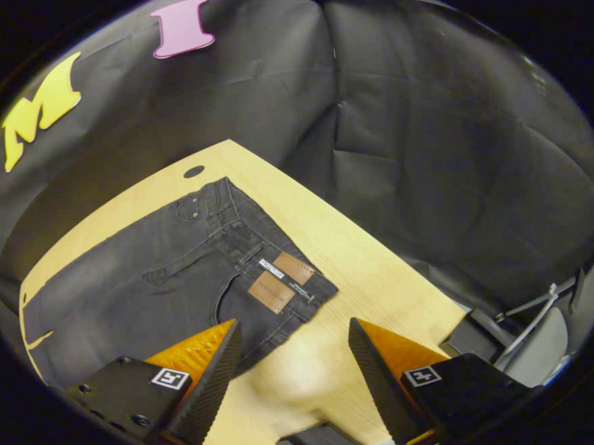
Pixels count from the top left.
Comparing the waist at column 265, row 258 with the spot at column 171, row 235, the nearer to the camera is the waist at column 265, row 258.
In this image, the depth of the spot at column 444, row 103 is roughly 451 mm.
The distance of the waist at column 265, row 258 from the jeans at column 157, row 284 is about 151 mm.
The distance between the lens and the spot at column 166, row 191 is 413 mm.
